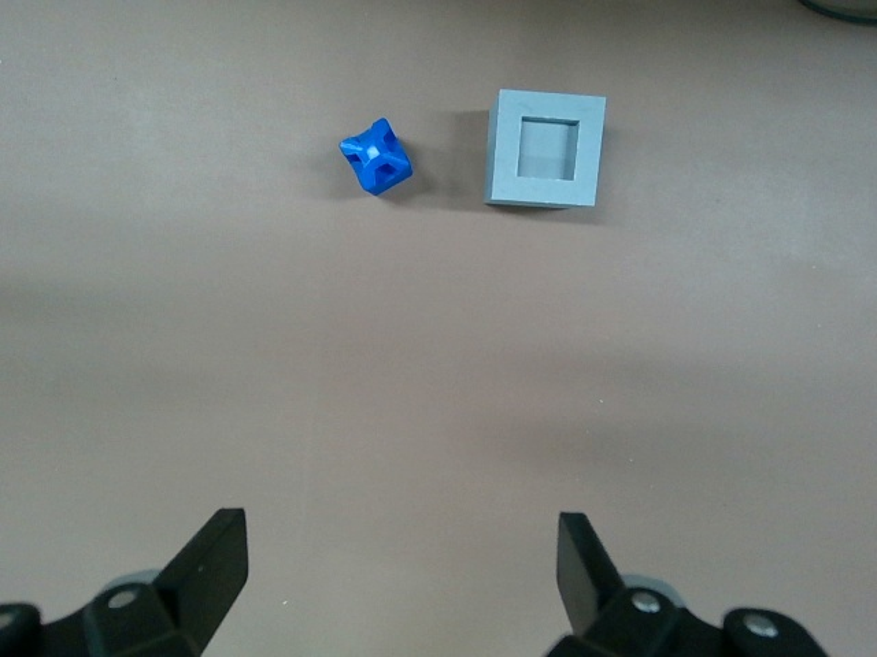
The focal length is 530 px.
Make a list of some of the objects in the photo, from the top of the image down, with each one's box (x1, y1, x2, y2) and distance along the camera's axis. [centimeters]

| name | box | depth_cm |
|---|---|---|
| small blue plastic block | [485, 89, 606, 208] | 46.2 |
| small blue plastic block | [340, 118, 412, 196] | 43.2 |

